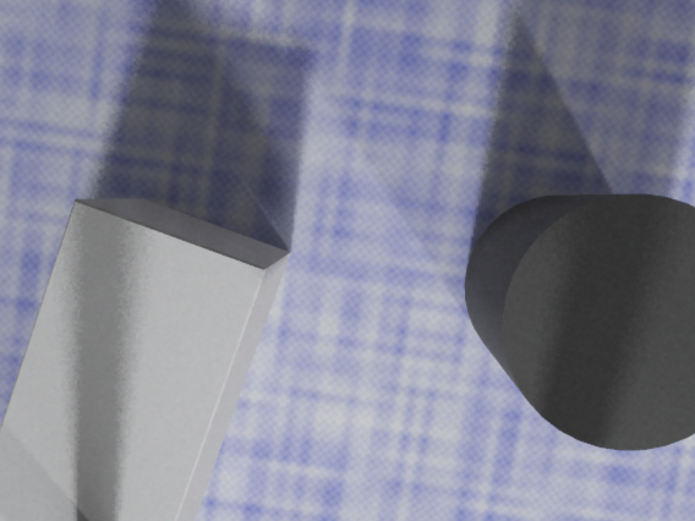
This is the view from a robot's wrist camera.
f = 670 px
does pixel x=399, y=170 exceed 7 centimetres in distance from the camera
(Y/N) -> Y.
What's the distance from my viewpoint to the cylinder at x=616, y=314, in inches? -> Approximately 4.4 inches.
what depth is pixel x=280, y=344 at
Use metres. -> Approximately 0.162 metres.
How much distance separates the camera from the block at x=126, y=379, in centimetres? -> Approximately 12.6 centimetres.
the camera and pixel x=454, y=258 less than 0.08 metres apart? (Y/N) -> N.
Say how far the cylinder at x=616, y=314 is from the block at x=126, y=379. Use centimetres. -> Approximately 8.9 centimetres.
